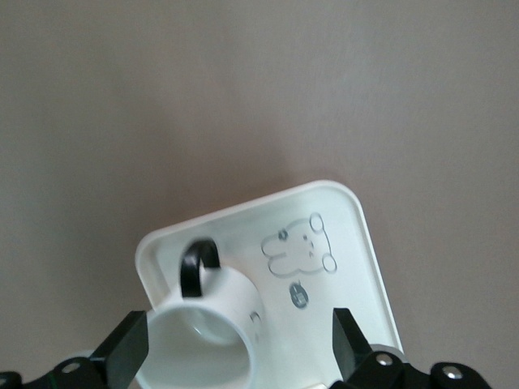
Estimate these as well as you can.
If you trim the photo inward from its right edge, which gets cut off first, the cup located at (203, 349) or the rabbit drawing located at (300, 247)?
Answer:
The rabbit drawing.
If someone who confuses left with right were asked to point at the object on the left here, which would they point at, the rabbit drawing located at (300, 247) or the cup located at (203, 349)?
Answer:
The rabbit drawing.
